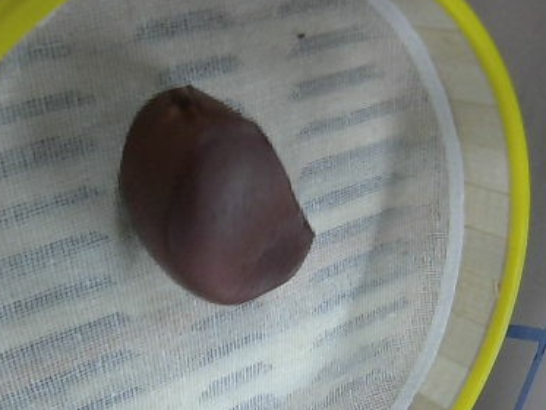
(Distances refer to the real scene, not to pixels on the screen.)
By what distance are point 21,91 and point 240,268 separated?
0.250 ft

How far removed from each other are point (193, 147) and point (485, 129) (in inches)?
4.73

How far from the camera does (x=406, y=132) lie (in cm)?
25.8

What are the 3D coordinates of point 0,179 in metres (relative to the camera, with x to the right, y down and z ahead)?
(-0.073, -0.007, 0.177)

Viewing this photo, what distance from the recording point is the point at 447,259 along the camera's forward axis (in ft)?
0.908

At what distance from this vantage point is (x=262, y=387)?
25.2cm

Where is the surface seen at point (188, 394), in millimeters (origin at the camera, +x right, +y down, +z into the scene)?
(-30, 66, 233)

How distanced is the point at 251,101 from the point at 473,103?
83 millimetres

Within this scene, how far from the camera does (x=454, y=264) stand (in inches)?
10.87

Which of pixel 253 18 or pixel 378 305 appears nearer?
pixel 253 18

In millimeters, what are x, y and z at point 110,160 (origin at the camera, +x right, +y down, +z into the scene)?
(-48, -13, 197)

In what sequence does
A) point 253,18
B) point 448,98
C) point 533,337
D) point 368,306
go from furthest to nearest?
point 533,337
point 368,306
point 448,98
point 253,18

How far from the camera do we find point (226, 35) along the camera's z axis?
206 mm

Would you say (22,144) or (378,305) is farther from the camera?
(378,305)

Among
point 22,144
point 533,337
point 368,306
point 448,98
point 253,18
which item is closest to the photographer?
point 22,144

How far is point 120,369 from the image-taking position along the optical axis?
8.49 inches

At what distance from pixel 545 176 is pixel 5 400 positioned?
1.252 ft

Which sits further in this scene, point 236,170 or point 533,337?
point 533,337

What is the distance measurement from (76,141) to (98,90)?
0.051 feet

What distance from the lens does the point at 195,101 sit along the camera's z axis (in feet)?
0.632

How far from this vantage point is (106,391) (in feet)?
0.701

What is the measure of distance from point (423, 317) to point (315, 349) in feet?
0.163

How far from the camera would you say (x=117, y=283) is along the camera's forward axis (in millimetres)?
208
